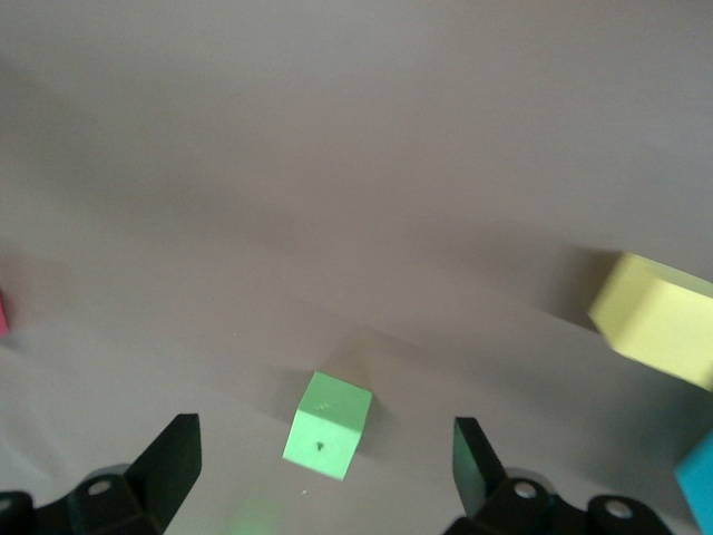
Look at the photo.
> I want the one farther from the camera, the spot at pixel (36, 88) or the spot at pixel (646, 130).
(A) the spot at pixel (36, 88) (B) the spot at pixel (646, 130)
(A)
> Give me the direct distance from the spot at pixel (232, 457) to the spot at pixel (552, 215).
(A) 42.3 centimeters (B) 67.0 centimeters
(A)
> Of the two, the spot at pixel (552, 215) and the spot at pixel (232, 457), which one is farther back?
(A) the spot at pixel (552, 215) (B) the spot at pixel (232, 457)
(B)
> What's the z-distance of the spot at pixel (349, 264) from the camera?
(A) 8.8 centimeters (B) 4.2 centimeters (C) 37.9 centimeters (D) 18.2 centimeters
(C)
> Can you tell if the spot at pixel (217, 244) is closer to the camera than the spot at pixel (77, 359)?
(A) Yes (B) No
(A)
